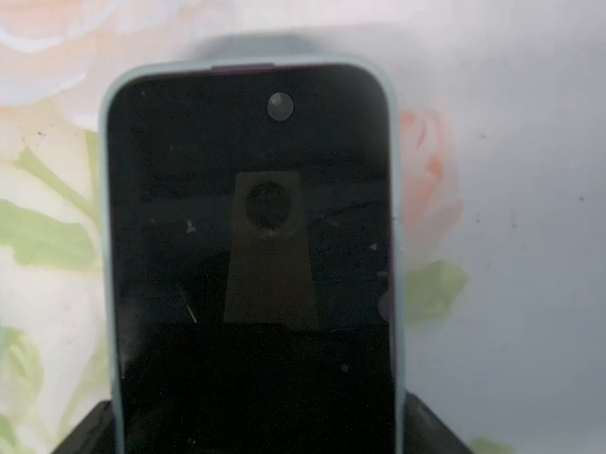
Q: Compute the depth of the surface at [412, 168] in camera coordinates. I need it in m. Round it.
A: About 0.12 meters.
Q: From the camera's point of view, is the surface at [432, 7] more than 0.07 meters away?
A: Yes.
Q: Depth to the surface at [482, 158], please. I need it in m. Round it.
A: About 0.12 meters.
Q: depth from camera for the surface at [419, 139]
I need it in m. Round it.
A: About 0.12 meters.
